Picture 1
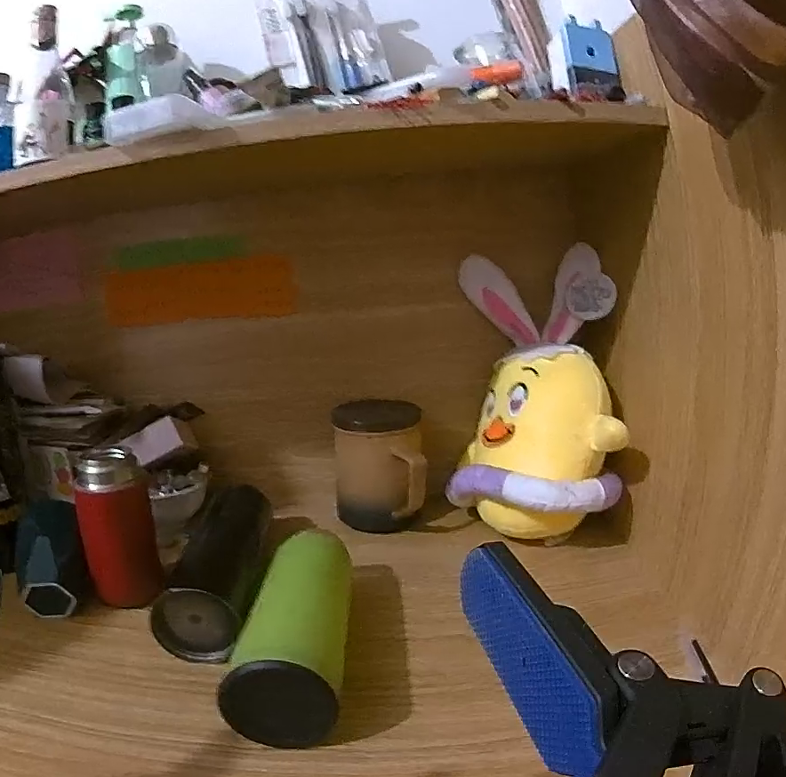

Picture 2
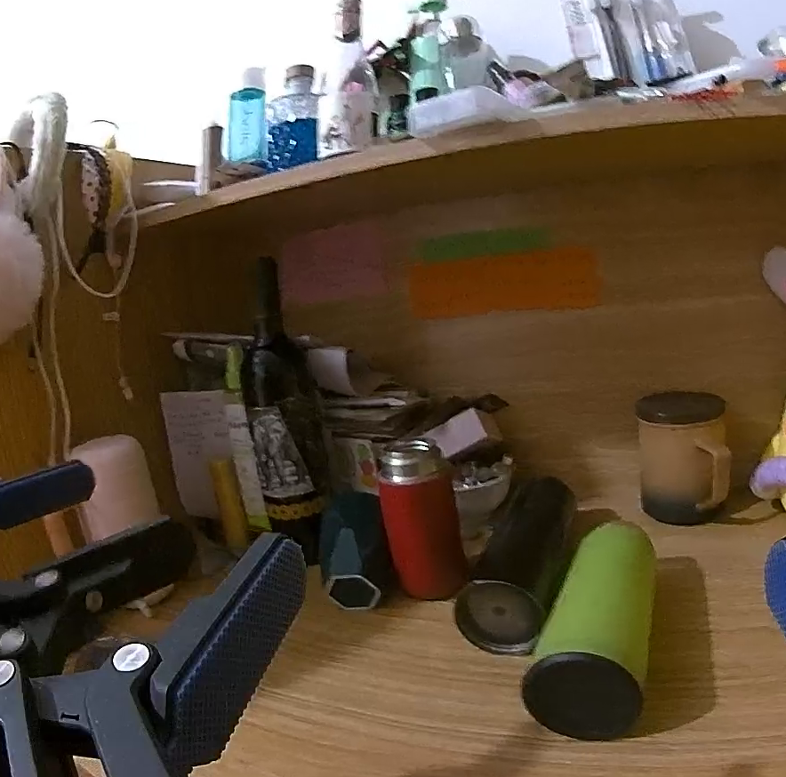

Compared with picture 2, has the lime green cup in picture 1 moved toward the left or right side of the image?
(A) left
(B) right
A

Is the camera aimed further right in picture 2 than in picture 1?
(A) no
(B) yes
A

